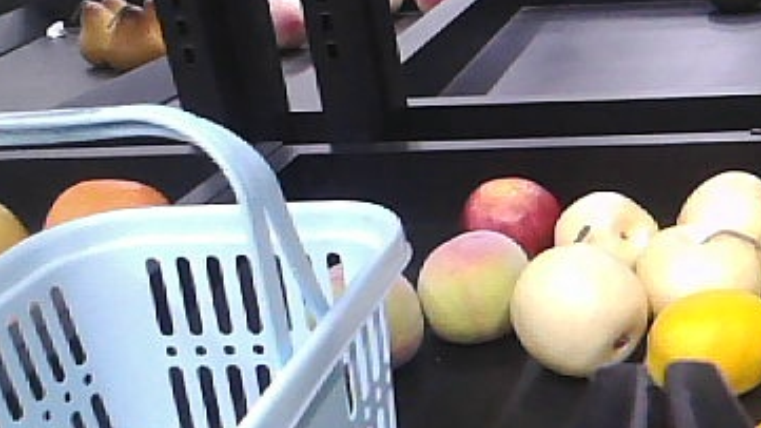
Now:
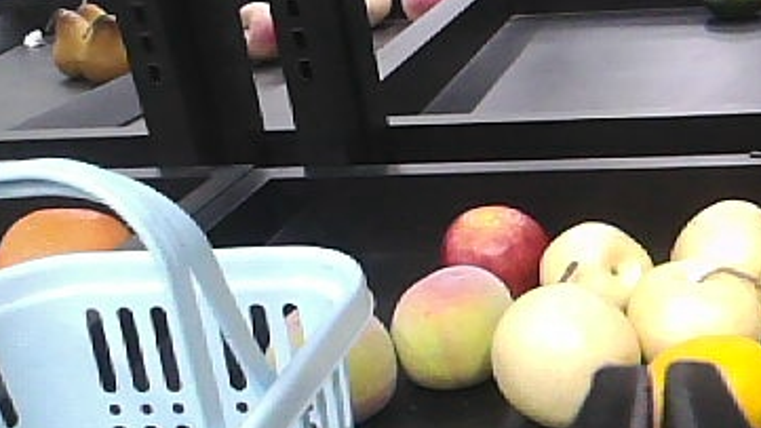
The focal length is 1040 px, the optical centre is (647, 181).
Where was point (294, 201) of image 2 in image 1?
[320, 175]
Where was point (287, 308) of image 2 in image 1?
[331, 258]
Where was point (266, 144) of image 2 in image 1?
[293, 124]
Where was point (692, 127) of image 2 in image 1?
[696, 108]
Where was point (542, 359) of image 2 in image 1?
[558, 311]
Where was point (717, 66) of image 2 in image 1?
[720, 53]
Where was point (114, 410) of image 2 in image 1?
[171, 351]
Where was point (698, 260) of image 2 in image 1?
[702, 224]
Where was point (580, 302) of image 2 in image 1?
[593, 261]
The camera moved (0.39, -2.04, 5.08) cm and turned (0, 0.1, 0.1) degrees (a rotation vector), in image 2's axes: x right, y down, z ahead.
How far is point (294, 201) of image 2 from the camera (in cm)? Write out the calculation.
In image 1: (320, 175)
Lens distortion: small
With the camera's turn undone = (320, 175) rotated by (0, -0.1, -0.1) degrees = (318, 176)
Shift in y = 176 - 201 = -25 px
Pixels from centre = 176 - 181 = -5 px
Depth = (focal length * move down - pixels from centre * move ahead) / shift = (1040 * (-2.04) - (-5) * 5.08) / (-25) = (-2121.6 - (-25.4)) / (-25) = -2096.2 / (-25) = 83.8 cm
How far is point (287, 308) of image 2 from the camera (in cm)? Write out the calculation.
In image 1: (331, 258)
Lens distortion: small
With the camera's turn undone = (331, 258) rotated by (0, -0.1, -0.1) degrees = (329, 259)
Shift in y = 259 - 308 = -49 px
Pixels from centre = 259 - 181 = 78 px
Depth = (focal length * move down - pixels from centre * move ahead) / shift = (1040 * (-2.04) - 78 * 5.08) / (-49) = (-2121.6 - 396.24) / (-49) = -2517.84 / (-49) = 51.4 cm
